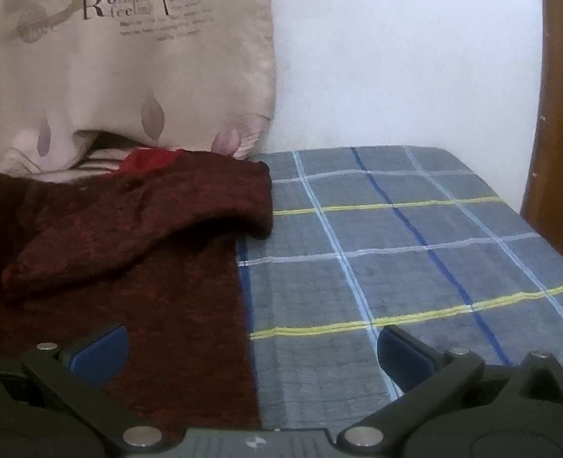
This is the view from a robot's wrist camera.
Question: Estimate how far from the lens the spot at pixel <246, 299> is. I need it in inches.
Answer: It's roughly 13.2 inches from the lens.

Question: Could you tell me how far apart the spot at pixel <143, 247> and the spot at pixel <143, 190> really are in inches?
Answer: I get 4.6 inches.

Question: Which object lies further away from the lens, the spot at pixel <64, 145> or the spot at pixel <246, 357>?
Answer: The farther one is the spot at pixel <64, 145>.

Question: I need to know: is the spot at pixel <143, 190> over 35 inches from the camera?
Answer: No.

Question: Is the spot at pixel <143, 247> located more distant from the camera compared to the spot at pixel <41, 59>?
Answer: No.

